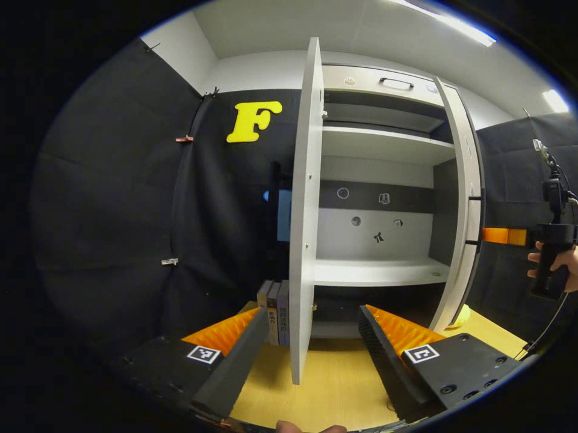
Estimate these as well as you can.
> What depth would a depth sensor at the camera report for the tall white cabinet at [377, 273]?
49.7 cm
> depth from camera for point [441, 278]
39.1 cm
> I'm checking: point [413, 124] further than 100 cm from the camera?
No
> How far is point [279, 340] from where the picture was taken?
56.4 cm
